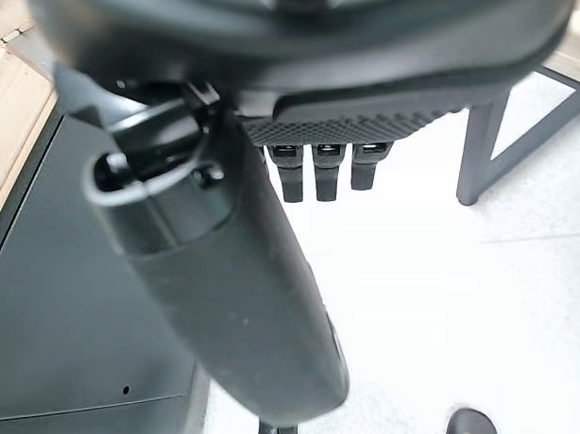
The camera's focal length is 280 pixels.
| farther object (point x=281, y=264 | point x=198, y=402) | point x=198, y=402 |
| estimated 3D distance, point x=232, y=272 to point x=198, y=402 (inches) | 24.2 |
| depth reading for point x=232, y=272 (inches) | 2.2 |
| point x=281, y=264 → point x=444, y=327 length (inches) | 19.9 |
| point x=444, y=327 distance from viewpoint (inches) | 18.2 |
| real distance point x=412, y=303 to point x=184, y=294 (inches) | 20.3 |
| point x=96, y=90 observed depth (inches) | 2.0 |
